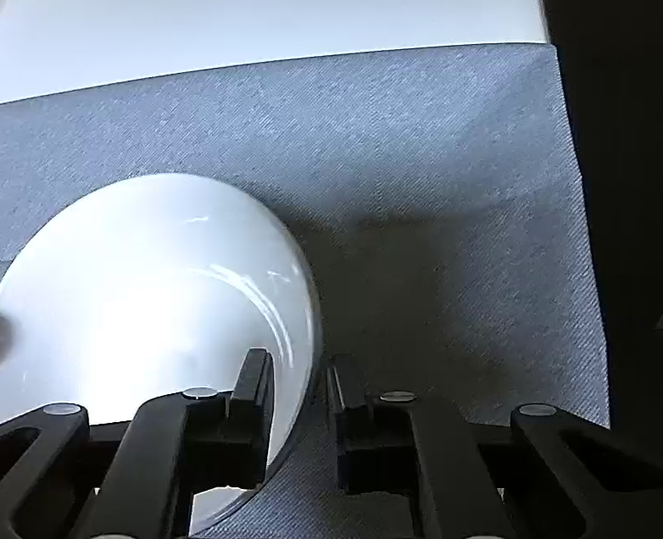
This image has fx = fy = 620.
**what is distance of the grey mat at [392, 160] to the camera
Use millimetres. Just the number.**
259

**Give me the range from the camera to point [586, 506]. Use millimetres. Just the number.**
67

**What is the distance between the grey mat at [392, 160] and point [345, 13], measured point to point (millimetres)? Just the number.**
104

